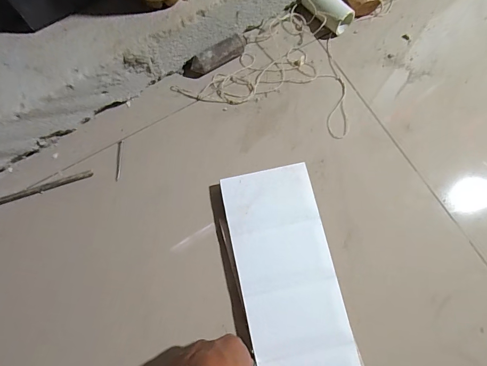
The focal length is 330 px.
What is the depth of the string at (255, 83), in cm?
41.4
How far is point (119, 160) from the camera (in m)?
0.387
